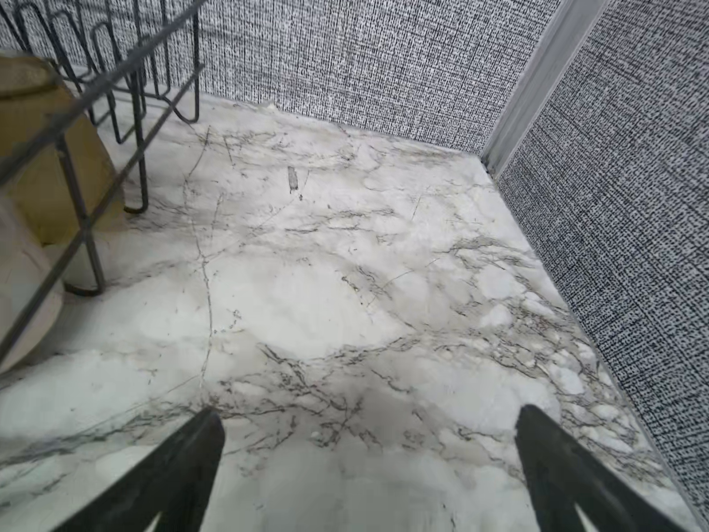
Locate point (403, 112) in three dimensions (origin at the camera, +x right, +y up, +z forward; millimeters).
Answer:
(79, 230, 468)

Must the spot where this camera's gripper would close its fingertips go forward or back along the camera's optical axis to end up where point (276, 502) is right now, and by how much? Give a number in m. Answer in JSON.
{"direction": "forward", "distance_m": 0.062}

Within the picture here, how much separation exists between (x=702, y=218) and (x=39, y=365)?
20.36 inches

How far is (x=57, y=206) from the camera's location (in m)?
0.183

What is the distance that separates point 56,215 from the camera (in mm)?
184

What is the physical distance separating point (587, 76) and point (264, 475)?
554 mm

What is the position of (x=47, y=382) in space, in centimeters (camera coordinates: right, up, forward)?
(-16.4, -5.8, 17.1)

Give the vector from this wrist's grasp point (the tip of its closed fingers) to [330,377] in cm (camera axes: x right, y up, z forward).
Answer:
(-2.2, -2.2, 10.8)

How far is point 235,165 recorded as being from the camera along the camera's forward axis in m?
0.328

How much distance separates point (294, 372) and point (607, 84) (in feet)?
1.611

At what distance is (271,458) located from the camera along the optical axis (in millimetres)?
169

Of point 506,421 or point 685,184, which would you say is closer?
point 506,421

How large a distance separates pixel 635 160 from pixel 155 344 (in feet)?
1.619

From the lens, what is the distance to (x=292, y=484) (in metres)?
0.164

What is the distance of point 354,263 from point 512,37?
0.388 m

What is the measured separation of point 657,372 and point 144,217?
496mm

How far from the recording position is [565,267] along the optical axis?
394 millimetres

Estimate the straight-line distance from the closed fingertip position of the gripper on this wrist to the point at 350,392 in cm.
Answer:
10.9

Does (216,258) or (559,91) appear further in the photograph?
(559,91)

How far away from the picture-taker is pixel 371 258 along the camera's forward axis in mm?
285

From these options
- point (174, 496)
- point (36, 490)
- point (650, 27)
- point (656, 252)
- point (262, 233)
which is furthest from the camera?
point (650, 27)

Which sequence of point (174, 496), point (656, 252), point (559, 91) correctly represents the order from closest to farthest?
point (174, 496) → point (656, 252) → point (559, 91)

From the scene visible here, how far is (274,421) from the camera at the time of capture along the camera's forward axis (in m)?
0.181

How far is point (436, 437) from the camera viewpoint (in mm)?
194

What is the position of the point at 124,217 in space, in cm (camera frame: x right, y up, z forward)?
(-18.6, 3.8, 25.2)

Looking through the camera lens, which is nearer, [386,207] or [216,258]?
[216,258]

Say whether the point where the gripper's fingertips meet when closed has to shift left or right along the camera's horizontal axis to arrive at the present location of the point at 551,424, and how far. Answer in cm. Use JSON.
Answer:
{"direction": "right", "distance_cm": 5.0}
